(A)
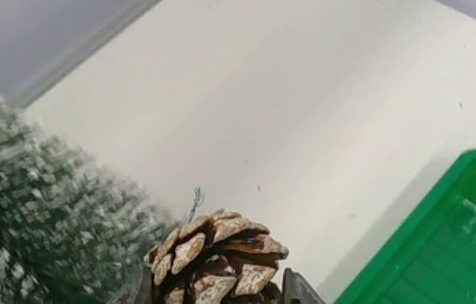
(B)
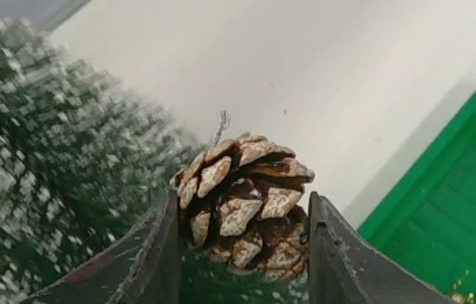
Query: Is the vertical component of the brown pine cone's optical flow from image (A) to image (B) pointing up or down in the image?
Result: up
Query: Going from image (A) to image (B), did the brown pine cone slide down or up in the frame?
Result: up
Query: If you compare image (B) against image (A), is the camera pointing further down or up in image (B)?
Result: down
